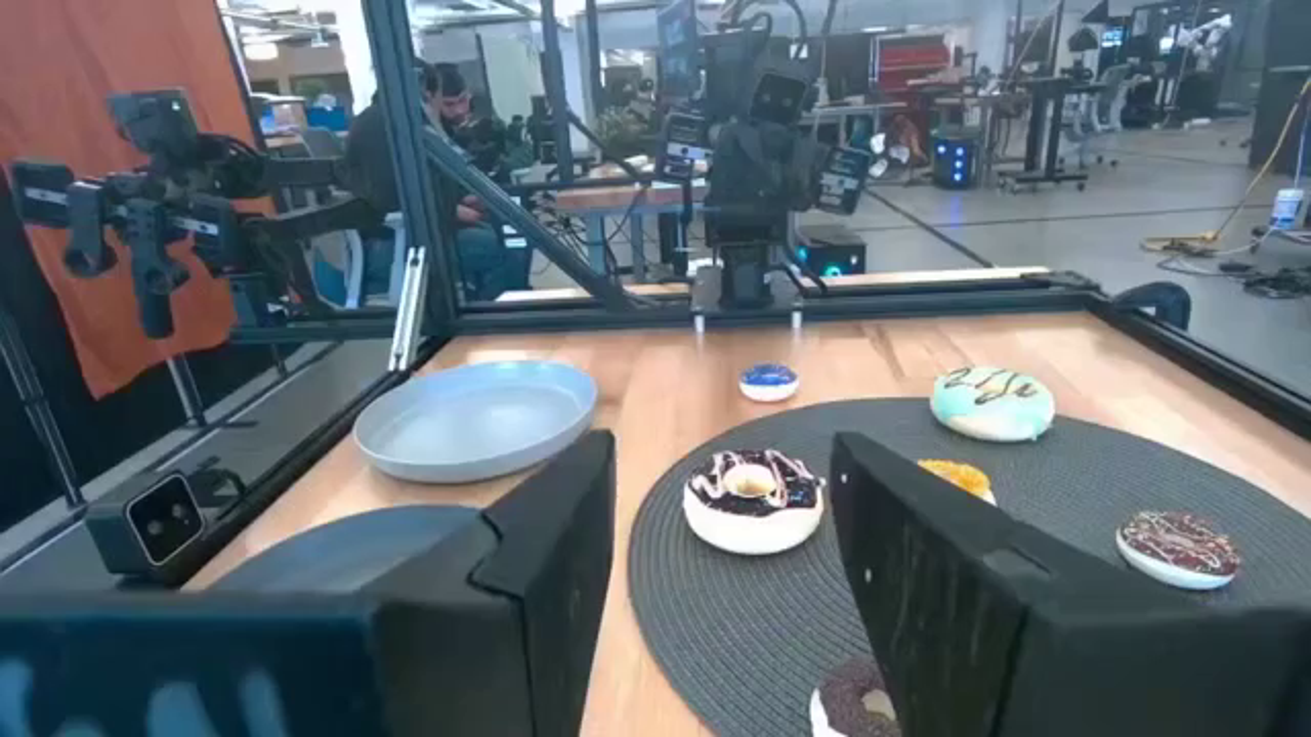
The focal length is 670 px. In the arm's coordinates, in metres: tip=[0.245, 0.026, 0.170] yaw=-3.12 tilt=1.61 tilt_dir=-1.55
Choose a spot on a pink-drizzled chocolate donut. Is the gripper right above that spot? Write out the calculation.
Pink-drizzled chocolate donut: pixel (1172, 545)
Spot straight below the gripper: below the picture
Error right in the picture ≈ 0.236 m
Error up in the picture ≈ 0.189 m
Picture right, in the arm's axes = (cos(yaw), sin(yaw)) = (cos(-3.12), sin(-3.12)) = (-1.000, -0.022)
Picture up, in the arm's axes = (-sin(yaw), cos(yaw)) = (0.022, -1.000)
Move = error right * picture right + error up * picture up = 0.236 * (-1.000, -0.022) + 0.189 * (0.022, -1.000) = (-0.232, -0.194) m
Goal = tip + move = (0.245, 0.026) + (-0.232, -0.194) = (0.013, -0.168) m
Length of the move = sqrt((-0.232)^2 + (-0.194)^2) = 0.302 m
Lined up (within 0.02 m)? 0.302 >= 0.02, so no
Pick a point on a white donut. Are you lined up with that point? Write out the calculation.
White donut: pixel (752, 494)
Spot straight below the gripper: below the picture
Error right in the picture ≈ 0.034 m
Error up in the picture ≈ 0.236 m
Picture right, in the arm's axes = (cos(yaw), sin(yaw)) = (cos(-3.12), sin(-3.12)) = (-1.000, -0.022)
Picture up, in the arm's axes = (-sin(yaw), cos(yaw)) = (0.022, -1.000)
Move = error right * picture right + error up * picture up = 0.034 * (-1.000, -0.022) + 0.236 * (0.022, -1.000) = (-0.029, -0.237) m
Goal = tip + move = (0.245, 0.026) + (-0.029, -0.237) = (0.216, -0.211) m
Length of the move = sqrt((-0.029)^2 + (-0.237)^2) = 0.239 m
Lined up (within 0.02 m)? 0.239 >= 0.02, so no
